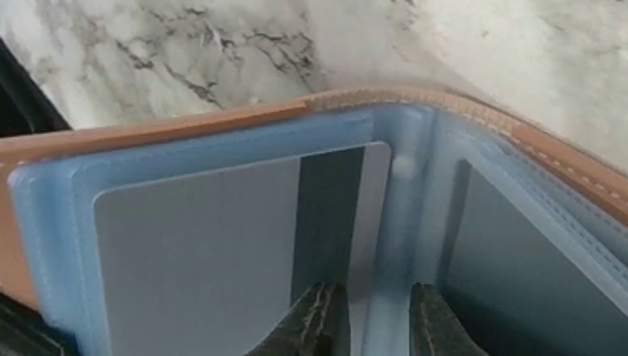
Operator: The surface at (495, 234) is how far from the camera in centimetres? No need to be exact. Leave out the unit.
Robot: 13
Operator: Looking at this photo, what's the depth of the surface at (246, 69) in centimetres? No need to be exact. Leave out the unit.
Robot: 20
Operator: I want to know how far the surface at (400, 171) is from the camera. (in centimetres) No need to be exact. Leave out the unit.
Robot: 14
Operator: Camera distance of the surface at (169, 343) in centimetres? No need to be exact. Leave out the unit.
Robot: 14
